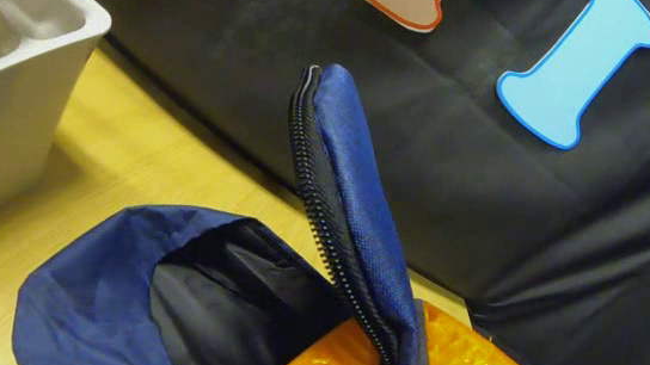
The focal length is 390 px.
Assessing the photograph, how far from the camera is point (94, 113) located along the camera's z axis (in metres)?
0.452

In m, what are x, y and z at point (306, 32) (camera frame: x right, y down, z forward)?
(-0.033, -0.227, 0.480)

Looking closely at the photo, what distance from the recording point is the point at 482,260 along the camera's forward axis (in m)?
0.625

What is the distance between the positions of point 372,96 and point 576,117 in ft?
1.021

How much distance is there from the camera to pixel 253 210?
0.563m

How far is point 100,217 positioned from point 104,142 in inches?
5.45

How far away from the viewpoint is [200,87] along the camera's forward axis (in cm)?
56.9

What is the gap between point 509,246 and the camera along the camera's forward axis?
0.598m

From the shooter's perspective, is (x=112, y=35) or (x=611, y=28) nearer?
(x=611, y=28)

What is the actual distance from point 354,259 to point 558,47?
507 millimetres

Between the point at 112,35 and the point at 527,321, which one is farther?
the point at 527,321

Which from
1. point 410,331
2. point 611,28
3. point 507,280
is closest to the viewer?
point 410,331

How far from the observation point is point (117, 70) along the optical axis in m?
0.563

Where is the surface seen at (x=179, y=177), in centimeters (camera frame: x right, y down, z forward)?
(-20.2, -0.4, 50.0)

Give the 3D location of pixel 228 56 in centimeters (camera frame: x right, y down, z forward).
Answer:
(-15.0, -20.3, 52.4)

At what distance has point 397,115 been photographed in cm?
51.5

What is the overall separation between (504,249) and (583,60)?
38.6 cm

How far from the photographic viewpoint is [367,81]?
49.8 cm

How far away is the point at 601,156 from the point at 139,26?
0.785 meters

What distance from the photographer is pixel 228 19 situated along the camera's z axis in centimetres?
49.1

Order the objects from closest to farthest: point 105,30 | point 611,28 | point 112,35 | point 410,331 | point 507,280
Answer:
1. point 410,331
2. point 105,30
3. point 611,28
4. point 112,35
5. point 507,280

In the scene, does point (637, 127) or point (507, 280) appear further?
point (507, 280)

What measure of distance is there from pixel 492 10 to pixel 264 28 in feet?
1.034
